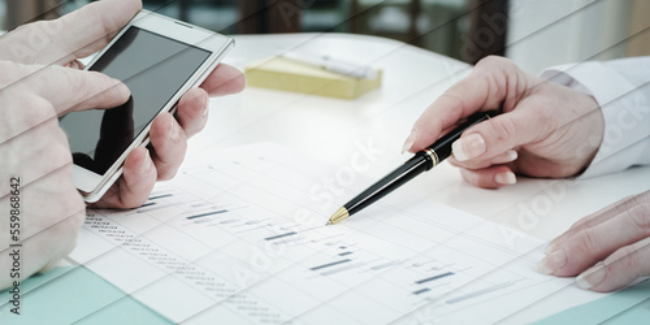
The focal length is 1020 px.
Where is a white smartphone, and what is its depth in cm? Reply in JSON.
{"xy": [151, 89], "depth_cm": 64.7}
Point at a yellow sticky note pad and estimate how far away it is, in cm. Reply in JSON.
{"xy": [307, 78], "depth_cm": 86.7}
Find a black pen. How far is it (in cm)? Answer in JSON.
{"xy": [408, 169], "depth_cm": 65.8}
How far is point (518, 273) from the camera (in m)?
0.566
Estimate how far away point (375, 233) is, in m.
0.610
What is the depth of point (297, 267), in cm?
56.6
